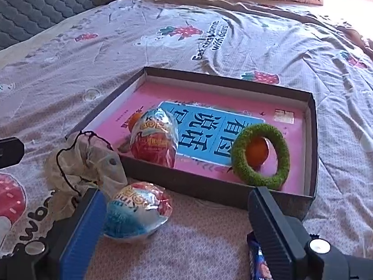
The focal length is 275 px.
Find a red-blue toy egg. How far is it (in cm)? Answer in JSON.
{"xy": [155, 138], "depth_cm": 30.6}
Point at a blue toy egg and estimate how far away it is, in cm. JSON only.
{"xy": [137, 211], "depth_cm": 22.1}
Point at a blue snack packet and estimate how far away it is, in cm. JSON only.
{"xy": [257, 274], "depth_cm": 19.0}
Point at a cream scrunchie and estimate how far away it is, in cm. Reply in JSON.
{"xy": [84, 166], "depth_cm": 28.2}
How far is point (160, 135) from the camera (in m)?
0.309
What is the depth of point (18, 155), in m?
0.170
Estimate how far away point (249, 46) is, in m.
0.635
